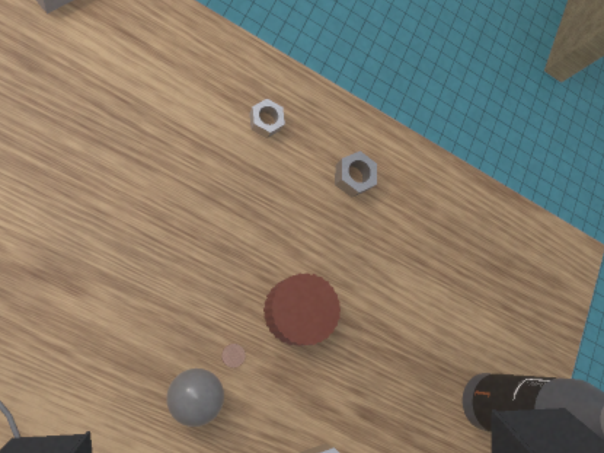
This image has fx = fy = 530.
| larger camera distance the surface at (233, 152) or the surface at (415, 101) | The surface at (415, 101). |
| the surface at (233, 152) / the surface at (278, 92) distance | 7.0 cm. |
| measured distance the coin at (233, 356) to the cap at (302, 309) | 6.4 cm. |
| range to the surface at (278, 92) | 46.2 cm. |
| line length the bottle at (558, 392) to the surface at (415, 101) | 129.1 cm. |
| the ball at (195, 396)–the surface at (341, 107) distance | 27.6 cm. |
